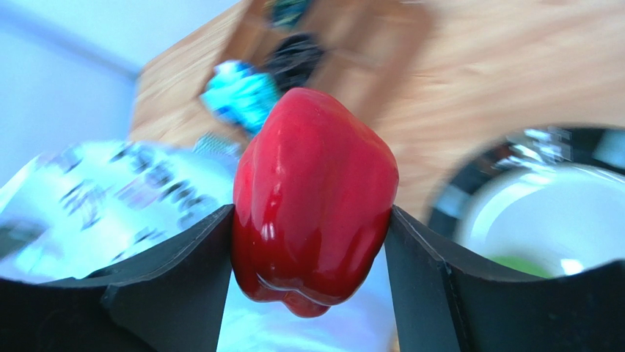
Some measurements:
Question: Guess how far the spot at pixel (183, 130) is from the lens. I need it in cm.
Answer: 68.8 centimeters.

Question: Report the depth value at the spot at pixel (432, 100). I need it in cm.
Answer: 37.1 centimeters.

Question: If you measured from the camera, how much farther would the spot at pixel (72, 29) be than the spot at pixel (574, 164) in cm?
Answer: 55.9 centimeters.

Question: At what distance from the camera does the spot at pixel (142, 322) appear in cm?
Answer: 6.7 centimeters.

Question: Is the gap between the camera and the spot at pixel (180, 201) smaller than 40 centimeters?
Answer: Yes.

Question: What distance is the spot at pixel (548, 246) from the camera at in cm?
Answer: 26.9 centimeters.

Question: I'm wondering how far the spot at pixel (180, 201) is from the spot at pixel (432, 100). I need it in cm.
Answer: 29.7 centimeters.

